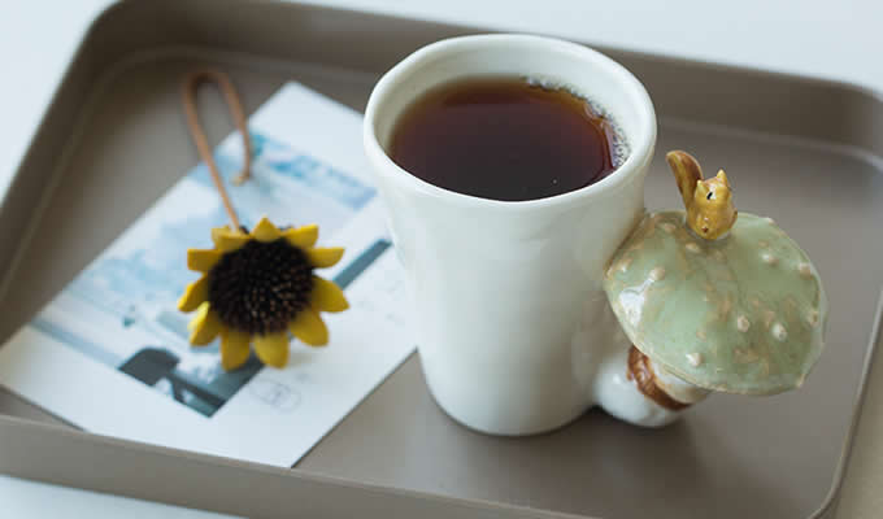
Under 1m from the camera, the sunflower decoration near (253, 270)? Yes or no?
yes
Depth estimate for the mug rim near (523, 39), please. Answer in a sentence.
The distance between the lens and the mug rim near (523, 39) is 0.478m.
